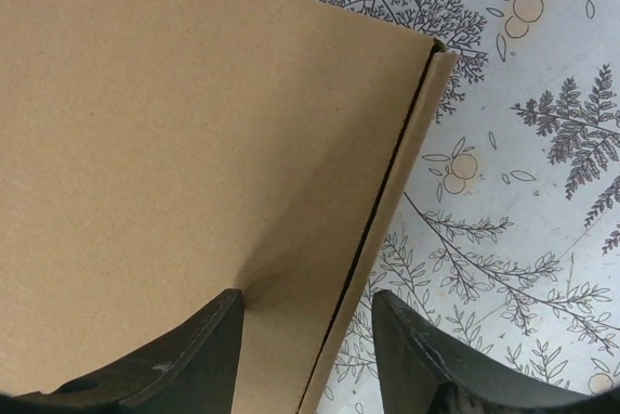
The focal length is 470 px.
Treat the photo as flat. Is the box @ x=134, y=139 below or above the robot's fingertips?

Above.

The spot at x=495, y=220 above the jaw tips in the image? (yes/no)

Yes.

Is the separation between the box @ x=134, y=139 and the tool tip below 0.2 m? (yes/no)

Yes.

